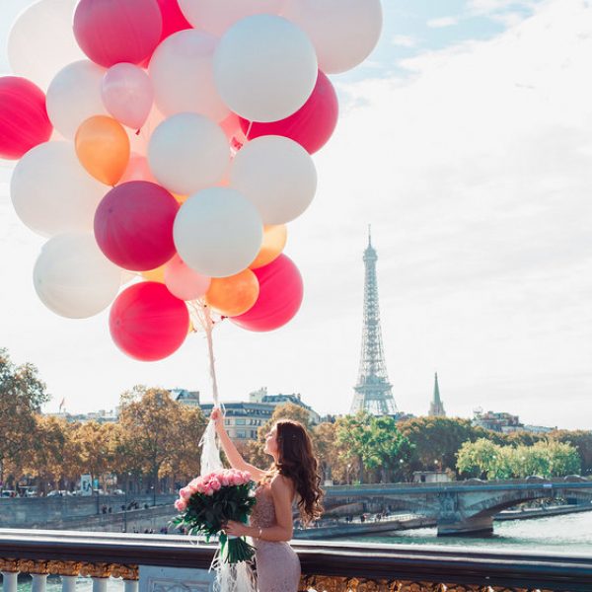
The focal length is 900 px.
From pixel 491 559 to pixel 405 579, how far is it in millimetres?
345

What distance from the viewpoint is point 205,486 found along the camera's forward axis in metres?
3.41

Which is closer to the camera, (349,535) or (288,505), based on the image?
(288,505)

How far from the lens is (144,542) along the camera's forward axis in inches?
154

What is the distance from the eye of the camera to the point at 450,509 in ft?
161

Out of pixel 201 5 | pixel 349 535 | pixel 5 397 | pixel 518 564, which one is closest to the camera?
pixel 518 564

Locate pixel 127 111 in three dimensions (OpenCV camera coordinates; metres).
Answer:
(-0.72, -0.79, 3.88)

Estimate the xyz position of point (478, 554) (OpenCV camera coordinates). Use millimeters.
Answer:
(659, 934, 3266)

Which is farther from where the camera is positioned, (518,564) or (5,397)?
(5,397)

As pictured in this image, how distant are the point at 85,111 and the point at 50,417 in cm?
3592

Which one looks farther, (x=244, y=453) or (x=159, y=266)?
(x=244, y=453)

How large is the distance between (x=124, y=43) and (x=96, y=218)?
76 centimetres

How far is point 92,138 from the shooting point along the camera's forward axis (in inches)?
151

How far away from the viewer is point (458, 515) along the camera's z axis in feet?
161

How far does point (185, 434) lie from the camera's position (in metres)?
44.1

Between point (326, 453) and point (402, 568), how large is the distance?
59.8m

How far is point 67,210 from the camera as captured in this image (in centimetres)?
405

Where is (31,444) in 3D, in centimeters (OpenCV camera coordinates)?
(-987, 553, 3362)

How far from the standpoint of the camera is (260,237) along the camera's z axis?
146 inches

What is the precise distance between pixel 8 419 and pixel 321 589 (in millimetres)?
31466

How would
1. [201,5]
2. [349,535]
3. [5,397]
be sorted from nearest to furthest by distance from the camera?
1. [201,5]
2. [5,397]
3. [349,535]

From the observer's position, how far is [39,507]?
33688mm

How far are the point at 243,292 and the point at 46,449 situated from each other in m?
32.3
